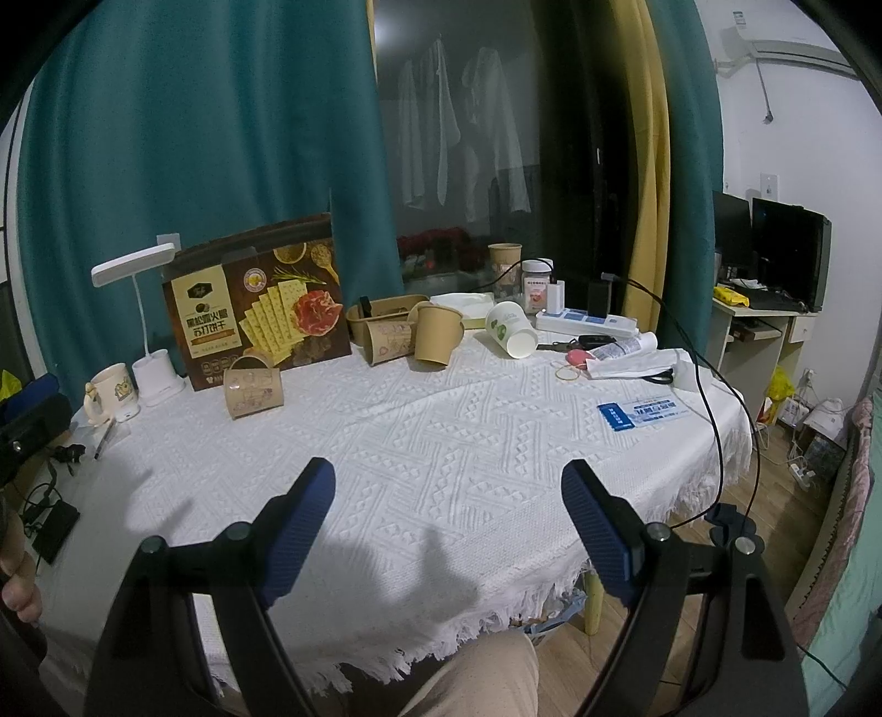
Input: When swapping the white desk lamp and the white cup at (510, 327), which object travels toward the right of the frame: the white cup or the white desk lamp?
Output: the white desk lamp
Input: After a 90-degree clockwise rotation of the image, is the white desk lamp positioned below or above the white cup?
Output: above
